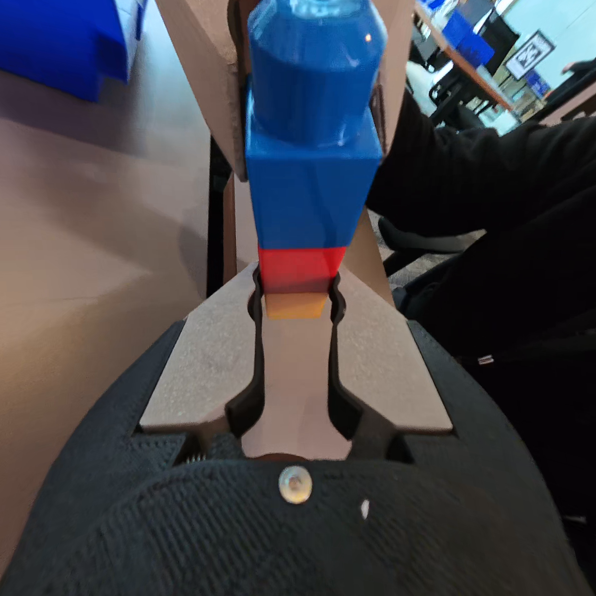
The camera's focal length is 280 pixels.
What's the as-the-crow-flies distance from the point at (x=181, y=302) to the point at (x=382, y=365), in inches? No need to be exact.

Around 5 inches, point to point.

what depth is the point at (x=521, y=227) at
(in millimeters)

Its depth is about 332 millimeters.

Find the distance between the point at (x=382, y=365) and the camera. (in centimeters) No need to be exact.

The depth is 8 centimeters.

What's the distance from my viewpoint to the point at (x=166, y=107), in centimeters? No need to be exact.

Roughly 23 centimeters.

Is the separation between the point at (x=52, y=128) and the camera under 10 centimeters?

No.

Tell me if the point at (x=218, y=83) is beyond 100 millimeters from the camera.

No.

